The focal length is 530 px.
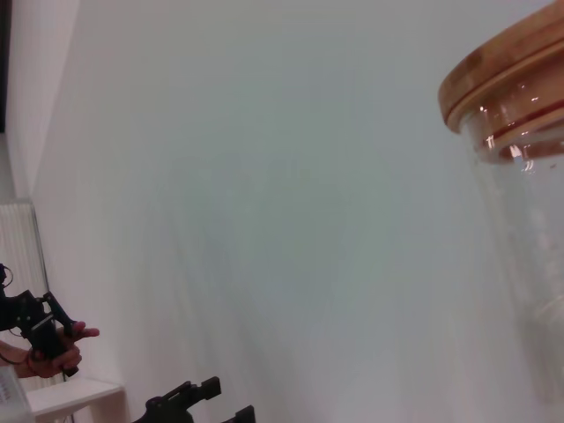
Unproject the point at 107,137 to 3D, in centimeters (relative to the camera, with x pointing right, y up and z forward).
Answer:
(-46.1, 19.4, 136.9)

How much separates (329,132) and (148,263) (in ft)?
2.33

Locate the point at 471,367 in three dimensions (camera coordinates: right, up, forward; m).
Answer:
(0.177, -0.149, 0.520)

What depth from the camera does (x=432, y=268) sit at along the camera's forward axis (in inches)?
21.44

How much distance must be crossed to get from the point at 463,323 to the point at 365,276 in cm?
13.5

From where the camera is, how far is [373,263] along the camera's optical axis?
2.008 ft

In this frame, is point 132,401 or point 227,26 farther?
point 132,401

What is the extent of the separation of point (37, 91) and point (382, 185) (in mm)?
1838

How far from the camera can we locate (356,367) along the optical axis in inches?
25.82

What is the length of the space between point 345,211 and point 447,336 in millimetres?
185

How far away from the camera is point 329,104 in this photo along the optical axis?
0.64 meters

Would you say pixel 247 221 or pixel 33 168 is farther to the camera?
pixel 33 168

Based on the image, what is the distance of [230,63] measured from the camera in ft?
2.70

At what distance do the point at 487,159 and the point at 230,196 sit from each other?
2.136 feet

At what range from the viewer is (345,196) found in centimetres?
63.8

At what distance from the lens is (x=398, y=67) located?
552mm

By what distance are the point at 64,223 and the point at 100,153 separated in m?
0.55

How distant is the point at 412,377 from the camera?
22.94 inches

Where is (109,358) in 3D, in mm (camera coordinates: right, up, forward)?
(-526, -428, 1585)

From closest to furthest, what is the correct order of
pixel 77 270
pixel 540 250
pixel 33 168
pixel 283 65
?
pixel 540 250, pixel 283 65, pixel 77 270, pixel 33 168

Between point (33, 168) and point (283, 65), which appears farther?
point (33, 168)

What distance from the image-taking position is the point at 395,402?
60.8 cm

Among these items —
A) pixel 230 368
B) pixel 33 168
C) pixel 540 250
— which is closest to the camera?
pixel 540 250
